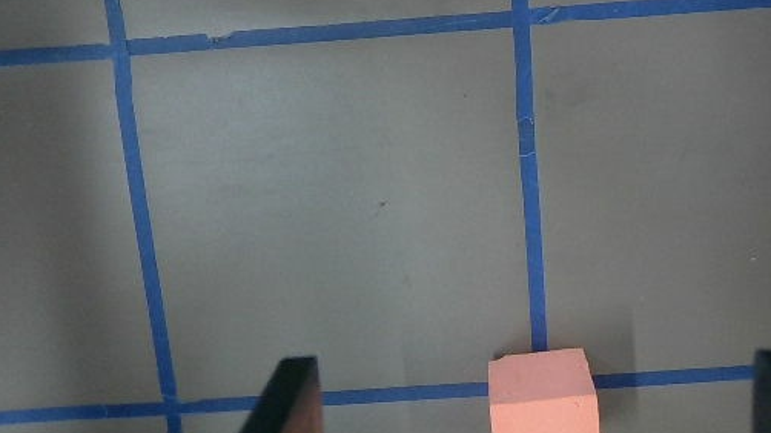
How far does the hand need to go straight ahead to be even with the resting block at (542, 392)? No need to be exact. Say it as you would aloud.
Twenty-four centimetres
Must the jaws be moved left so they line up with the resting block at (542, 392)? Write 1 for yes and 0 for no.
0
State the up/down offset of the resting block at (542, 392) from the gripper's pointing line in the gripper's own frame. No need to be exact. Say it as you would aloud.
Thirteen centimetres down
